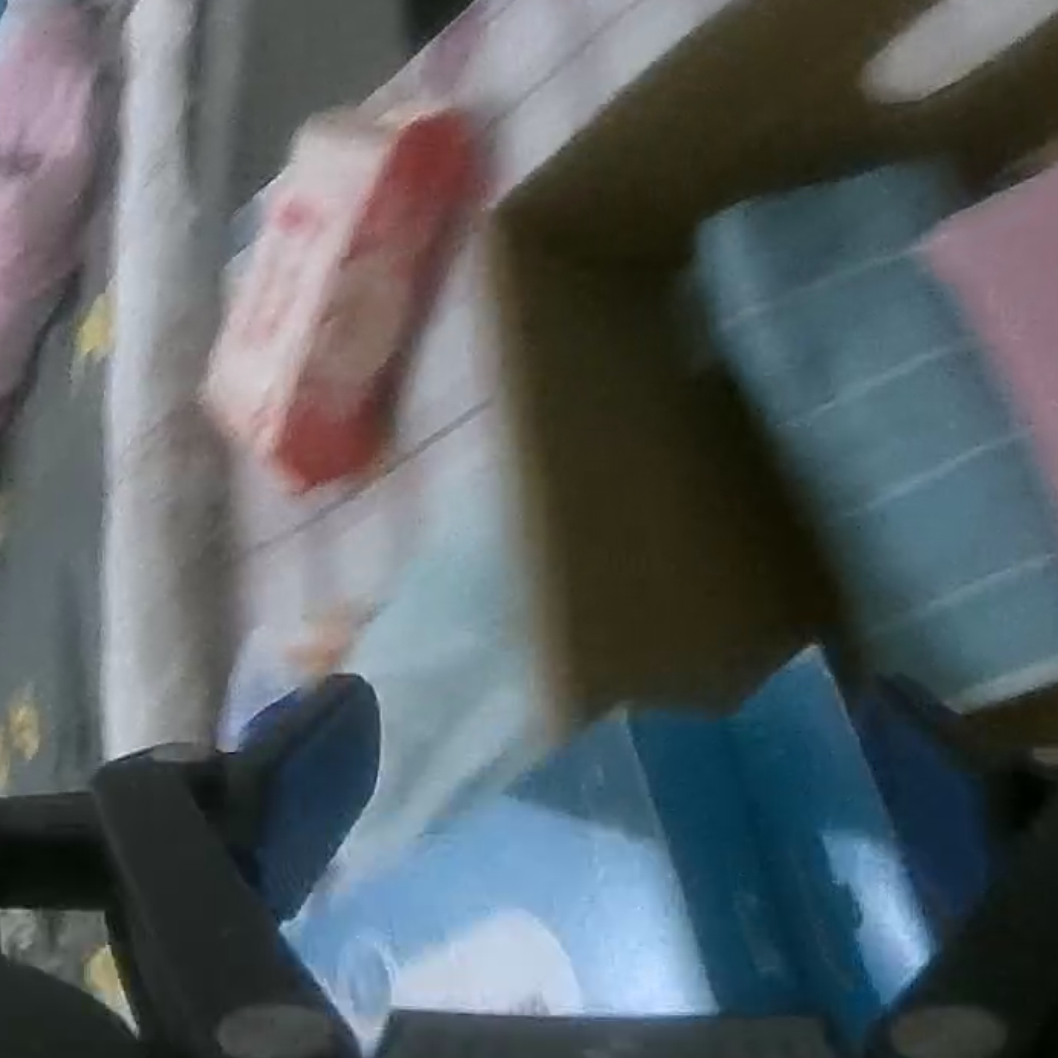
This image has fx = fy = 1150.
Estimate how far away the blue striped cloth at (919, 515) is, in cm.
30.8
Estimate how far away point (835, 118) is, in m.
0.293
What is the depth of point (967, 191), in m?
0.316
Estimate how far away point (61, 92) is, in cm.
98.1
